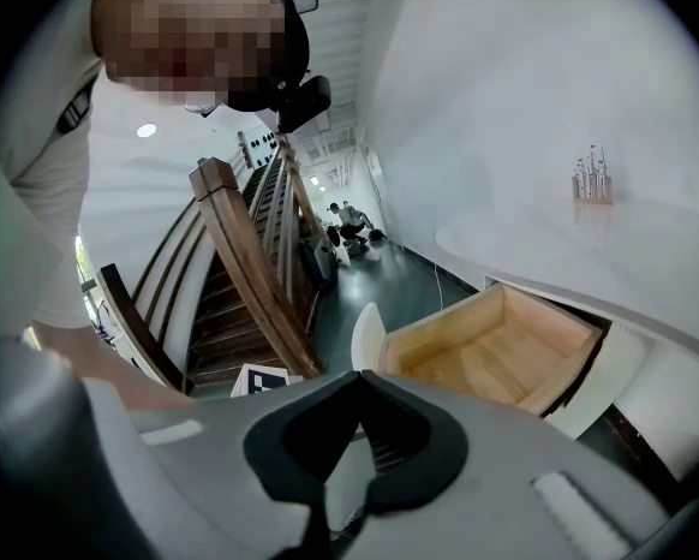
Say which is more distant from the camera: point x=441, y=254 or point x=323, y=118.
A. point x=323, y=118
B. point x=441, y=254
A
Report the depth value at point x=513, y=195.
A. 1.20 metres
B. 2.45 metres
C. 5.03 metres
D. 0.58 metres
D
Compare point x=290, y=263 with point x=239, y=216: which one is closer to the camera?
A. point x=239, y=216
B. point x=290, y=263
A
Judging from the image, how far is point x=437, y=302 from point x=239, y=216?
A. 0.71 metres
B. 1.49 metres
B
Tell me which of point x=437, y=302 and point x=305, y=173 is more distant from the lens.
A. point x=305, y=173
B. point x=437, y=302
A
So how far is point x=441, y=254 from point x=290, y=263?
A. 1.42 metres
B. 2.54 metres
A
